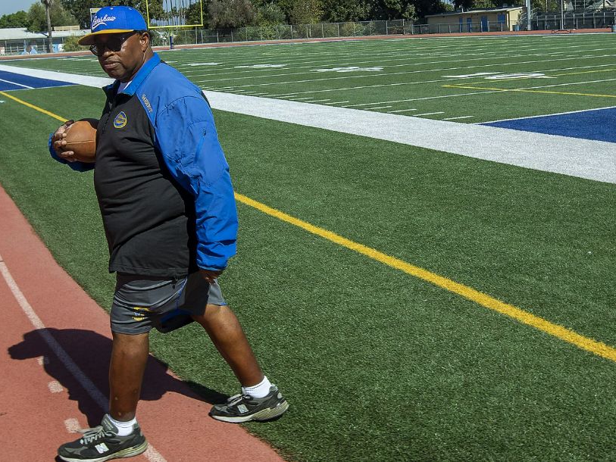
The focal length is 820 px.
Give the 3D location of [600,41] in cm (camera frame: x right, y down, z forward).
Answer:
(1481, -962, 4195)

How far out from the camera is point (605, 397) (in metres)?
4.04

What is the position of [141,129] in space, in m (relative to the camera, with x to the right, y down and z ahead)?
(-0.70, -0.42, 3.40)

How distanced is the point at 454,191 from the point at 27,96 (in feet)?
61.3

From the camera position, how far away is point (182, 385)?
14.7 ft

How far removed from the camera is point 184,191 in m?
3.53

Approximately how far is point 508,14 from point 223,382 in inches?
3124

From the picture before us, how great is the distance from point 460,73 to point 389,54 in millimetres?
15320

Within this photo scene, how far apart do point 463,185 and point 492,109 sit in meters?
6.89

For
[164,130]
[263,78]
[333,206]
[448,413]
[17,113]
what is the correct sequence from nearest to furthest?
1. [164,130]
2. [448,413]
3. [333,206]
4. [17,113]
5. [263,78]

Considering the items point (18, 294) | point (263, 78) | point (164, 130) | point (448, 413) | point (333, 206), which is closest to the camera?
point (164, 130)

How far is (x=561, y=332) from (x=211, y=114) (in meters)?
2.59

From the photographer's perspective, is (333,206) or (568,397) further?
(333,206)

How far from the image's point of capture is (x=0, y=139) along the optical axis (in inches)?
590

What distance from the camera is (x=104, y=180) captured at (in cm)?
353

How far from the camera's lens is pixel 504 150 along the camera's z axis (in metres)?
10.8

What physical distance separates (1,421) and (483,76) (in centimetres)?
2072

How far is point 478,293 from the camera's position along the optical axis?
560 cm

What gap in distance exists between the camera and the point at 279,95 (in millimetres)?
20144

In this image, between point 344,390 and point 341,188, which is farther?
point 341,188

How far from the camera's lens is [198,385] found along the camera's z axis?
4453 mm

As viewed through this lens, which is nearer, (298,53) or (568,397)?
(568,397)

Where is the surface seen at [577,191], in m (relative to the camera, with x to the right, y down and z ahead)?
(2.73, -0.40, 8.37)
